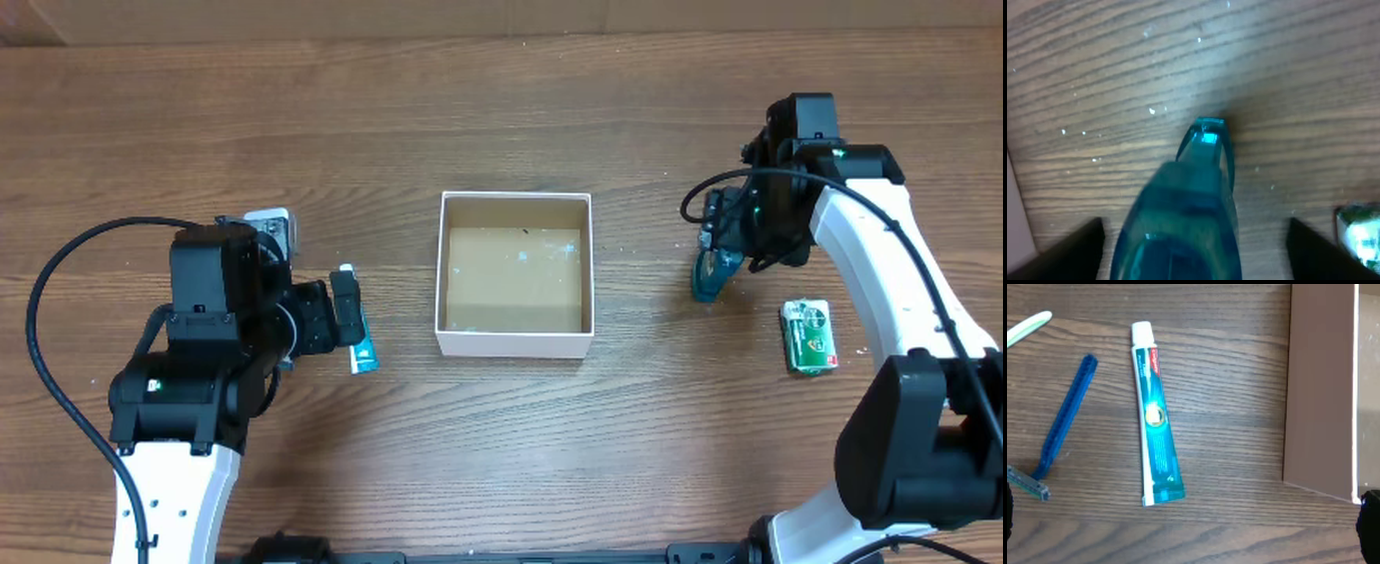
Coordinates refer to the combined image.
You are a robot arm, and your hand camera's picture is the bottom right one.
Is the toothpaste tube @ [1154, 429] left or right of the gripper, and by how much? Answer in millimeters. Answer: About 22mm left, I think.
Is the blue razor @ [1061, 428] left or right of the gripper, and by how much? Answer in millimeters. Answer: About 94mm left, I think.
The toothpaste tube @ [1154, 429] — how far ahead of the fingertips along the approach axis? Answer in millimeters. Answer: Looks like 166mm.
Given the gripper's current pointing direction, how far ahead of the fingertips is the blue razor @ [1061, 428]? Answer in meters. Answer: Something like 0.165m.
